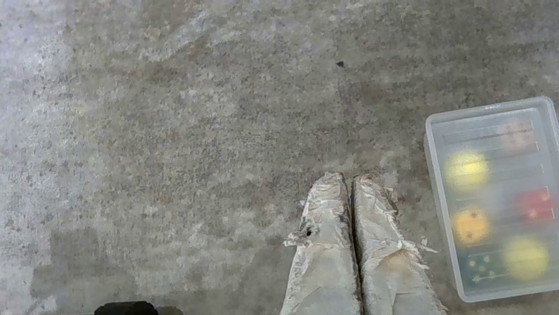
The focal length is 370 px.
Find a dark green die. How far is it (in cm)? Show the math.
Pixel: (478, 267)
Opposite edges: (467, 269), (502, 262)
Size in the image = sqrt((502 - 467)^2 + (269 - 262)^2) = 36 px
Physical size: about 5.1 cm
Distance = focal length * physical size / size in the image = 370 * 5.1 / 36 = 52.4 cm
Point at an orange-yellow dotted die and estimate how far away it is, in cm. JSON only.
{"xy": [470, 226], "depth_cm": 53.8}
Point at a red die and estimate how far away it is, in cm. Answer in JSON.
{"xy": [535, 204], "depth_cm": 53.4}
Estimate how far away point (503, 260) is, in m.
0.531
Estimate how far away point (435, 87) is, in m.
0.623
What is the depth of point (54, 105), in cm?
68.2
